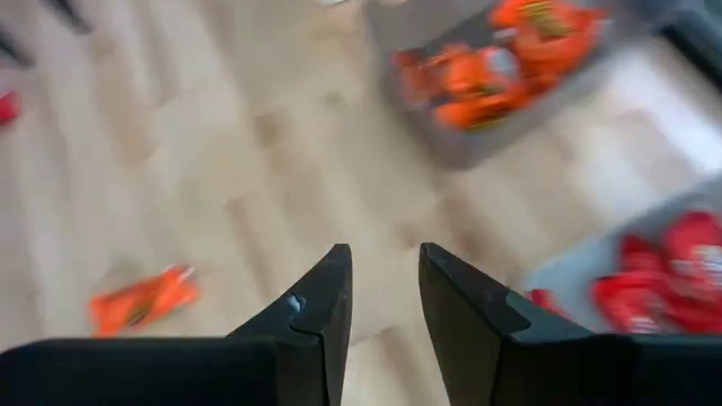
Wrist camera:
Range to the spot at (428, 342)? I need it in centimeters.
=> 26.7 cm
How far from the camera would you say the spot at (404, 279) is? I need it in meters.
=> 0.282 m
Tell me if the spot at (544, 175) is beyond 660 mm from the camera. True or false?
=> false
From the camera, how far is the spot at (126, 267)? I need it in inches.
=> 12.3 in
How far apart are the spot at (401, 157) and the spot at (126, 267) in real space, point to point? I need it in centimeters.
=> 25.3 cm
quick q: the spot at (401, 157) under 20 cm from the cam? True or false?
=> false
